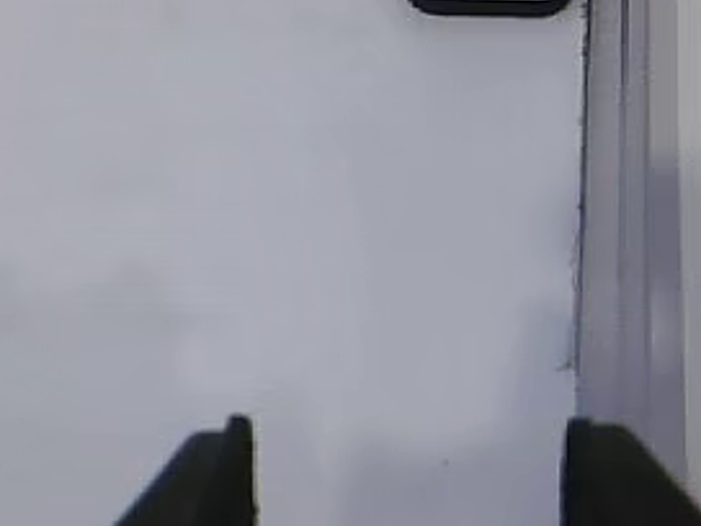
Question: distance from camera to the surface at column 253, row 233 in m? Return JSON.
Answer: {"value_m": 0.345}

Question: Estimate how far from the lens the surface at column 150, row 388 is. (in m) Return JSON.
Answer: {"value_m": 0.321}

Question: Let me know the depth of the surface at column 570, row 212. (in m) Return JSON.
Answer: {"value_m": 0.345}

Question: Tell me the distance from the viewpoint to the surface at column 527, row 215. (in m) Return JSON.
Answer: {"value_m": 0.345}

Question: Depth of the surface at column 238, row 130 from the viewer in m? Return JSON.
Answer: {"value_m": 0.366}

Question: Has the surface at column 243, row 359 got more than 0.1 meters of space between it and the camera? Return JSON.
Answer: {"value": true}

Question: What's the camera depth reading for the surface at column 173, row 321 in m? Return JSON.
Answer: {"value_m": 0.331}

